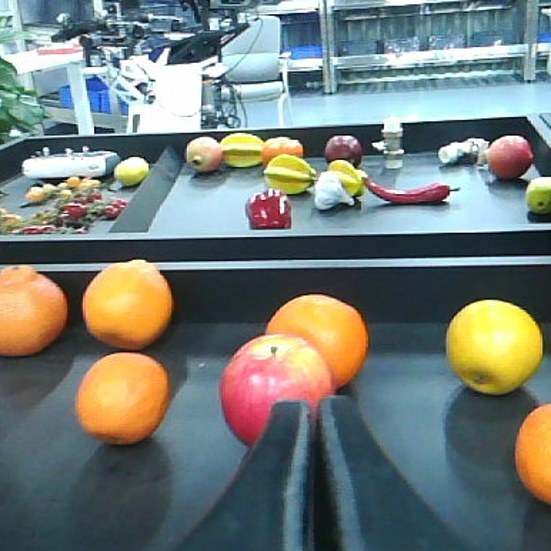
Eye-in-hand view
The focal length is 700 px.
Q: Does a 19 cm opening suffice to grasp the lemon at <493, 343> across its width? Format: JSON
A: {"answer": true}
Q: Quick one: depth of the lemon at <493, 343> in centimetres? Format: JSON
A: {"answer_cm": 59.6}
